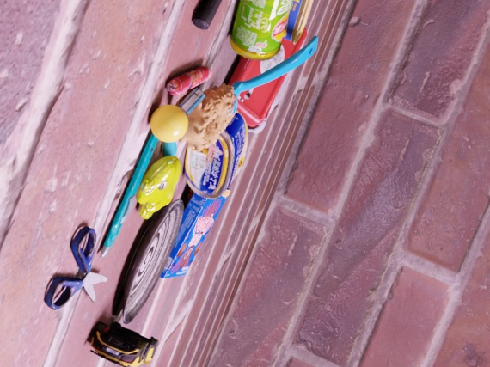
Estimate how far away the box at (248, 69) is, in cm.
123.6
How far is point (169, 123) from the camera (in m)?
0.818
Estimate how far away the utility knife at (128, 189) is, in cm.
85.7
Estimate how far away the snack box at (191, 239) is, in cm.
120.6
